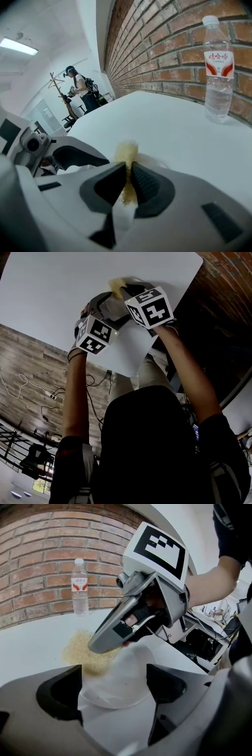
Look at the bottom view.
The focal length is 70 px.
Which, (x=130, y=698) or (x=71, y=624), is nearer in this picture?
(x=130, y=698)

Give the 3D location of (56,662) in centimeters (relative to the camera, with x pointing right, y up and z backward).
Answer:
(-12.8, -6.3, -9.8)

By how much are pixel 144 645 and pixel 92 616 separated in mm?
240

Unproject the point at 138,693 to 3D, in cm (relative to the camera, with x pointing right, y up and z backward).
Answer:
(2.1, -9.3, -9.0)

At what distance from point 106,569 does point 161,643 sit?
1.307 ft

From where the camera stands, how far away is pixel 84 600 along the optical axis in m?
0.25

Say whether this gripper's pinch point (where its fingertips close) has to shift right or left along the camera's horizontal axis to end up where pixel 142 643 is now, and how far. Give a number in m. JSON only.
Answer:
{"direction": "right", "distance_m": 0.049}

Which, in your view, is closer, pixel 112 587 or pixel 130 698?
pixel 130 698

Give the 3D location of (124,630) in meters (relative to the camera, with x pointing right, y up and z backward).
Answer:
(-0.002, 0.000, -0.102)

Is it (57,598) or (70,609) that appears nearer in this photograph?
(57,598)

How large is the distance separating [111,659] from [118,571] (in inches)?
16.59

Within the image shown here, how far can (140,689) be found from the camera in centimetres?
9.6

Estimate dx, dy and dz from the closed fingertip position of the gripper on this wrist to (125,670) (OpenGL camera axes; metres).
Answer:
(0.008, -0.018, -0.012)

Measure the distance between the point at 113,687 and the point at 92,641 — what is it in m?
0.08

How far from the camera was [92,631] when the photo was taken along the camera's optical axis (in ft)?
0.68

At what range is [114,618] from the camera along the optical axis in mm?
96

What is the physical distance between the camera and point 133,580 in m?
0.09

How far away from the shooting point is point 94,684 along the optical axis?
89mm

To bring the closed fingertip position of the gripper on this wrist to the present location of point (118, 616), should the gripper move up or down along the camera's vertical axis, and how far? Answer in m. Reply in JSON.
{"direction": "up", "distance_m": 0.071}

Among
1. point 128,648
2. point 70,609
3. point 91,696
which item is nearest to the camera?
point 91,696

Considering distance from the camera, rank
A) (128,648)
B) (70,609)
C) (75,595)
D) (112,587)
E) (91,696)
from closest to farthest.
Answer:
(91,696) → (128,648) → (75,595) → (70,609) → (112,587)

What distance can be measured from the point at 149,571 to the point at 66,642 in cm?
21.2

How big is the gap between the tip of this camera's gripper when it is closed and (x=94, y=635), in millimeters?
61

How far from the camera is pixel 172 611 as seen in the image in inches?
3.26

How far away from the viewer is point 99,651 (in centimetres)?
11.7

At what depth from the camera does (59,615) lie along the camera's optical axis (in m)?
0.26

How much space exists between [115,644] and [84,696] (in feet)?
0.28
